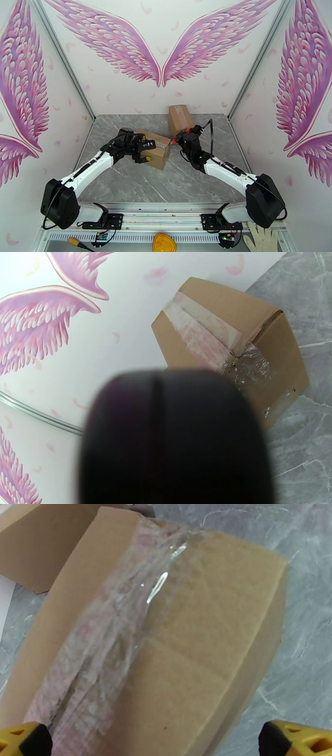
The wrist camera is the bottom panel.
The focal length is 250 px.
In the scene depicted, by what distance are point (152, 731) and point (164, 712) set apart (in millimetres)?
10

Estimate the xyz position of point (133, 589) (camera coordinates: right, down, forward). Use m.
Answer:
(-0.016, -0.020, 0.123)

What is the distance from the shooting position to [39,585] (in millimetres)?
382

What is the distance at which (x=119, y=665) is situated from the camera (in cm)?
11.6

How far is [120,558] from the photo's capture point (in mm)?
133

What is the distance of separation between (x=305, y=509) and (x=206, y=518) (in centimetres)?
14.3

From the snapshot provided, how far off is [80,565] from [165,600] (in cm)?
6.8

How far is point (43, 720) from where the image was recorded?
123mm

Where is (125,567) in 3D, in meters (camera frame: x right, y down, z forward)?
(-0.022, -0.033, 0.129)

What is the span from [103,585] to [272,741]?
0.115 m

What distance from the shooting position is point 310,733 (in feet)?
0.242

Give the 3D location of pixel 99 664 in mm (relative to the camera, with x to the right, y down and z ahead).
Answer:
(-33, 17, 119)

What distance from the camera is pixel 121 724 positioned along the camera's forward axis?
4.28 inches

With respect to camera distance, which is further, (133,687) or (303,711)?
(303,711)

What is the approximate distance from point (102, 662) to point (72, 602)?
46 millimetres

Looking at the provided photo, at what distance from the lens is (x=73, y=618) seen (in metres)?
0.136

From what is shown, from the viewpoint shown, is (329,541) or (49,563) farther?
(49,563)

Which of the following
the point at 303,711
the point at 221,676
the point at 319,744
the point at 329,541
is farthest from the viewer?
the point at 329,541

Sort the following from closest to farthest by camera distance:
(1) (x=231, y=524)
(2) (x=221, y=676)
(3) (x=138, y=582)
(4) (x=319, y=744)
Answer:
(4) (x=319, y=744), (2) (x=221, y=676), (3) (x=138, y=582), (1) (x=231, y=524)

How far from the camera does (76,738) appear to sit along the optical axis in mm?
114

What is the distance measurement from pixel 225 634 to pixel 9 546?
0.303 meters

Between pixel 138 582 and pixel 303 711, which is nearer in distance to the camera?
pixel 138 582

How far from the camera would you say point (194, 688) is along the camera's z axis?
102 mm
